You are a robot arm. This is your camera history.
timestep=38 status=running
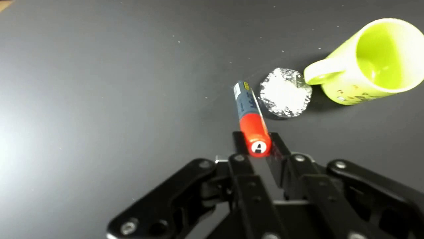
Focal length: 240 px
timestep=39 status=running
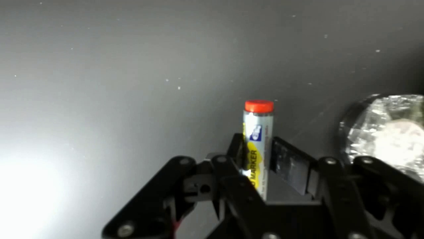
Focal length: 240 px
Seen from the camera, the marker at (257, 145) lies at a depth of one hundred fifty-two millimetres.
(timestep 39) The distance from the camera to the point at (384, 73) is one hundred eighty-seven millimetres.
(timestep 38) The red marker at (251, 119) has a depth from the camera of one hundred seventy-eight millimetres.
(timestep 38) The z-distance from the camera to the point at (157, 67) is three hundred seventy millimetres.
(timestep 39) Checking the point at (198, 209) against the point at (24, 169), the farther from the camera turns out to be the point at (24, 169).
